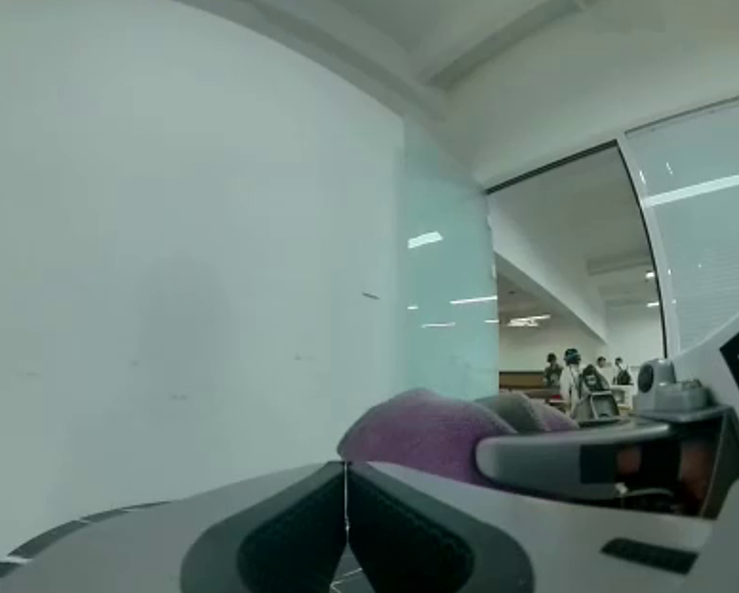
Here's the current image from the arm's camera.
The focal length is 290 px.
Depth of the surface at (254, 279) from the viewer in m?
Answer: about 0.837 m
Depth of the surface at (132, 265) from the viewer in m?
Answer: about 0.622 m
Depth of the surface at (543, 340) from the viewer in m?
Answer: about 4.268 m
